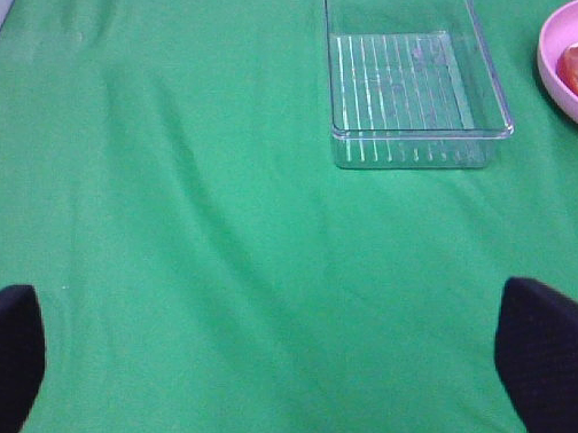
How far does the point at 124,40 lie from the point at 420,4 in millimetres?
292

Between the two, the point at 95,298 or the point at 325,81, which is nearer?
the point at 95,298

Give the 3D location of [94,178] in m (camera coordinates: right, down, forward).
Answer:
(-0.156, -0.031, 0.450)

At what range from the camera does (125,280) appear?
0.399m

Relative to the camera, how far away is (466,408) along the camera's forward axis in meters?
0.354

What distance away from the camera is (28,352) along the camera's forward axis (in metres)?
0.114

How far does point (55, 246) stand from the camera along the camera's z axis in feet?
1.356

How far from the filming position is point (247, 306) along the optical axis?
0.388 meters

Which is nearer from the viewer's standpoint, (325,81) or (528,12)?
(325,81)

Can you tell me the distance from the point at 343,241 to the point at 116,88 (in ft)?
0.840

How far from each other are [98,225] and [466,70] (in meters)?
0.345

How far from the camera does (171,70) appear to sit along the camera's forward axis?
1.717 feet

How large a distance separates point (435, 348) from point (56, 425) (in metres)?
0.236

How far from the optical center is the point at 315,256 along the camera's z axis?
41.1 centimetres

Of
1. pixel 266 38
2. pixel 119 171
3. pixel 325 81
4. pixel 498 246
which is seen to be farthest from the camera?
pixel 266 38

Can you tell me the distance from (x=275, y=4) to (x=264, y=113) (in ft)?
0.535

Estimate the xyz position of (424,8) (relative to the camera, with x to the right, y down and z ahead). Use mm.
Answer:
(131, -201, 541)

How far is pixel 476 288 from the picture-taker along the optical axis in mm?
399

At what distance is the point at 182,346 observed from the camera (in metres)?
0.373

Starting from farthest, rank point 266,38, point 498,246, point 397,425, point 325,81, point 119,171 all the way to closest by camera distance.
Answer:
1. point 266,38
2. point 325,81
3. point 119,171
4. point 498,246
5. point 397,425

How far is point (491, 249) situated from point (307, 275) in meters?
0.134

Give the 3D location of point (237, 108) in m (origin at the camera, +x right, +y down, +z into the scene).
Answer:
(-0.045, -0.096, 0.497)
